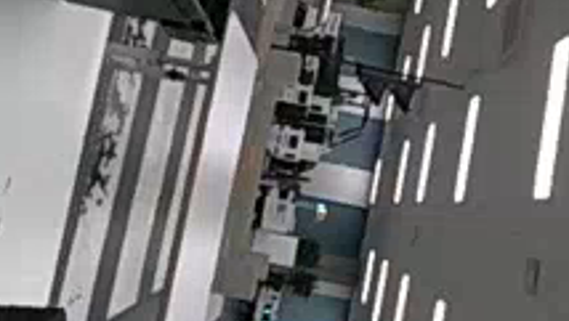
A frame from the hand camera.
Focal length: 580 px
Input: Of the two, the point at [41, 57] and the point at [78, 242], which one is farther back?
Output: point at [78, 242]
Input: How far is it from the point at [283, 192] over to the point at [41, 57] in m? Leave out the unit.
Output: 9.50
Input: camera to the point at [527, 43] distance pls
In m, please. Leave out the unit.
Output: 5.43
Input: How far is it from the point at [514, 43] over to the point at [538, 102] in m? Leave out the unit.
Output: 1.20
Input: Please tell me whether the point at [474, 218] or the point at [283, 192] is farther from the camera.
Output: point at [283, 192]
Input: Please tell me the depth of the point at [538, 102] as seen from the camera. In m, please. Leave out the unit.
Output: 4.90
